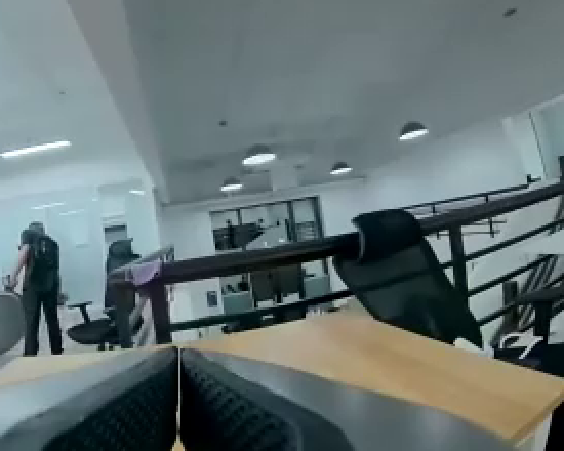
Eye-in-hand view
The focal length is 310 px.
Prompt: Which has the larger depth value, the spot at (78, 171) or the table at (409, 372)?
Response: The spot at (78, 171).

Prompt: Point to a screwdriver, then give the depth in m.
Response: There isn't a screwdriver in this view.

